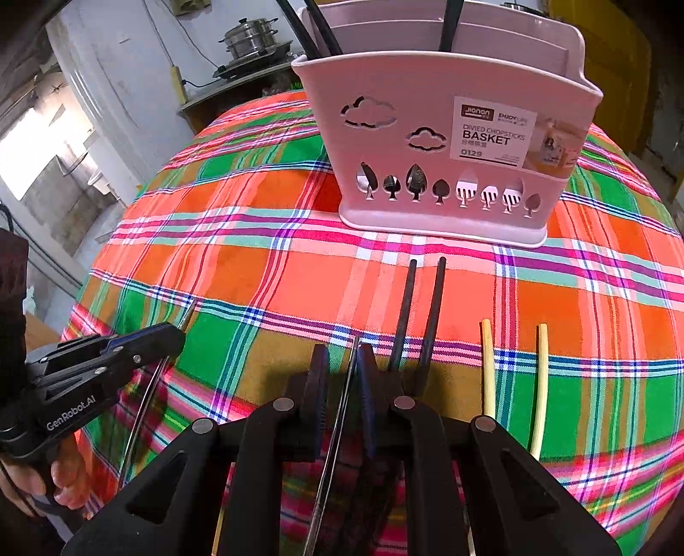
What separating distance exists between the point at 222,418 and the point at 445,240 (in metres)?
0.17

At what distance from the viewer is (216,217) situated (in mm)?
208

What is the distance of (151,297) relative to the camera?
182 mm

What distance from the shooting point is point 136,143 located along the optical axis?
80.5 cm

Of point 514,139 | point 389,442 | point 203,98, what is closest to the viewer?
point 389,442

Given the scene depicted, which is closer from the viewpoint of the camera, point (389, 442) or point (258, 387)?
point (389, 442)

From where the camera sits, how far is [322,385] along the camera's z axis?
0.297ft

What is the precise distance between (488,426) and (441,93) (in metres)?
0.12

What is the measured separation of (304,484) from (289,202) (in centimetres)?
18.8

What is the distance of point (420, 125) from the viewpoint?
99 mm

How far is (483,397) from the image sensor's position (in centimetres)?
10.2

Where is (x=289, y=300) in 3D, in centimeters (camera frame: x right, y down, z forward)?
(-2.9, 0.8, 15.1)

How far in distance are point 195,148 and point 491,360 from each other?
1.509ft

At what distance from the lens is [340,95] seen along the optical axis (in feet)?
0.31

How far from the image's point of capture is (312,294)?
5.91 inches

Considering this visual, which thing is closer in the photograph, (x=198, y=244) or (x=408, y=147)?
(x=408, y=147)

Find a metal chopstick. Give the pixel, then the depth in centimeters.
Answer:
[337,427], 11.1 centimeters

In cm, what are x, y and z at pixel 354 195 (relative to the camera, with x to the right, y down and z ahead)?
(0.9, -5.7, 15.5)
